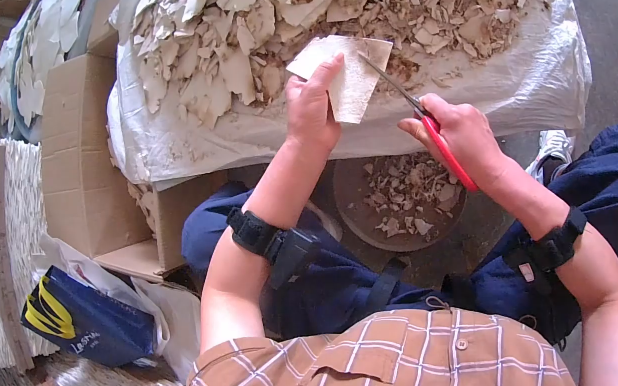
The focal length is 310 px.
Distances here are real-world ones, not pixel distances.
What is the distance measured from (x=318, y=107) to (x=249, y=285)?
202 millimetres

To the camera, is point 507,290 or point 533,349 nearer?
point 533,349

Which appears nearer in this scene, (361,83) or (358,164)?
(361,83)

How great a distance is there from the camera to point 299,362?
27.8 centimetres

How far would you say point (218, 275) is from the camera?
12.62 inches

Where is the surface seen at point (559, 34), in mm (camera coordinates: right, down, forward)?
(361, -252, 296)

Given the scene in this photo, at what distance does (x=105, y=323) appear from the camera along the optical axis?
0.601 metres

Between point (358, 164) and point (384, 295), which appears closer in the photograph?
point (384, 295)

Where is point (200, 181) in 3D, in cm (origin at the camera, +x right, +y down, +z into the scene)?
(-34.8, -4.1, 94.6)

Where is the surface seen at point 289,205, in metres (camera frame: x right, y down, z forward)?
(-0.020, 0.013, 0.320)

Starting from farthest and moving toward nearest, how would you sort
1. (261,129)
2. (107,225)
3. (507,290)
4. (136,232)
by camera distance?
(136,232), (107,225), (261,129), (507,290)

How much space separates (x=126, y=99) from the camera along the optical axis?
1.952 feet

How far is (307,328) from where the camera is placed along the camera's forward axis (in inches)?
15.16

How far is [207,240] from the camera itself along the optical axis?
14.54 inches

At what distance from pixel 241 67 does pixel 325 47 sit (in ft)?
0.619

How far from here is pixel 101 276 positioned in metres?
0.795

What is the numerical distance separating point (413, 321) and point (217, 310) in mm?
205

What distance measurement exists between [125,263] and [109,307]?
0.128 meters

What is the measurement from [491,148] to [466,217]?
426mm

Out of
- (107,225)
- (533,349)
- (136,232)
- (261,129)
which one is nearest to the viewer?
(533,349)

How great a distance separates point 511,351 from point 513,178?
165 mm

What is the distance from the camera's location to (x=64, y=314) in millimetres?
545

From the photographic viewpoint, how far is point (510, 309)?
1.081 feet
